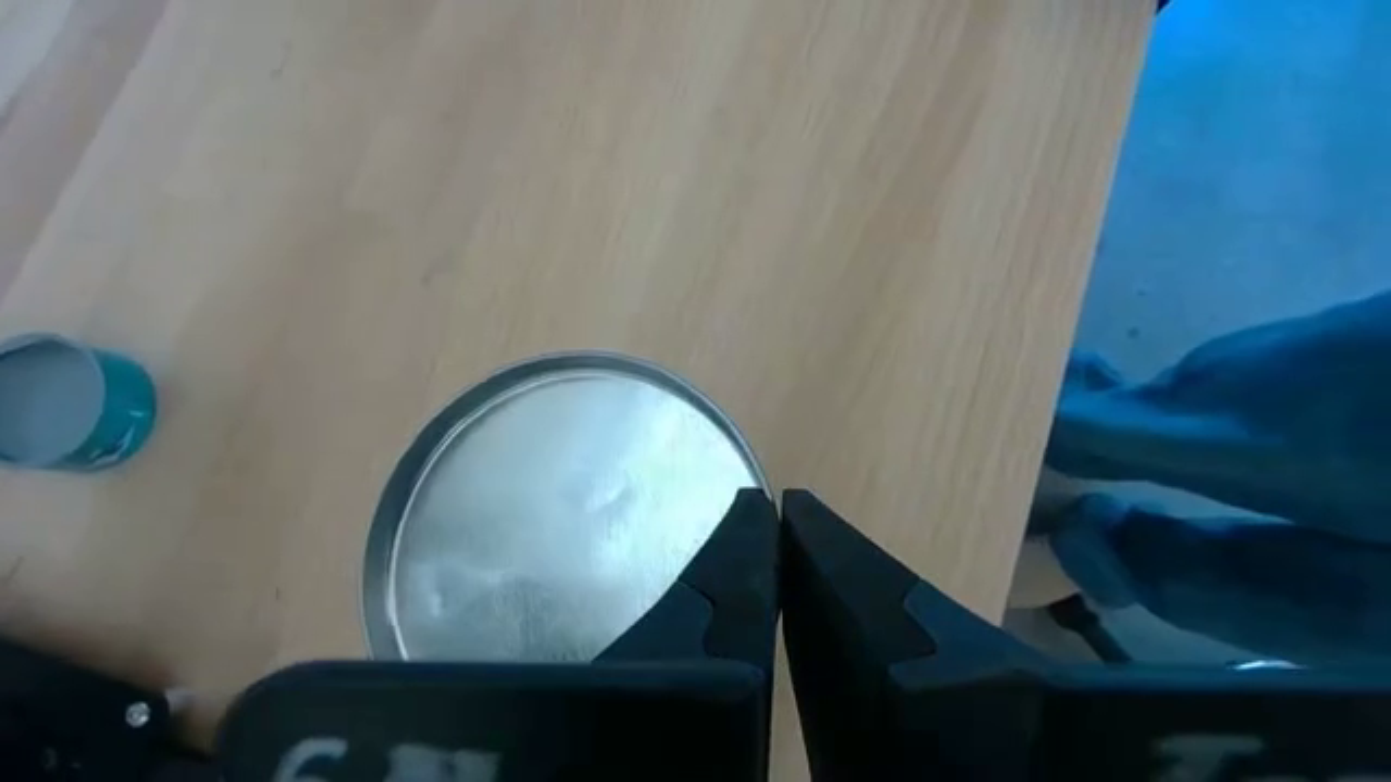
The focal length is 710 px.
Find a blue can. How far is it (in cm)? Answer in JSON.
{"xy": [79, 409], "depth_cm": 32.6}
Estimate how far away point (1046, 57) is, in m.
0.243
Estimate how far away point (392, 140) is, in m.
0.388
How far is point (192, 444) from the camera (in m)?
0.354
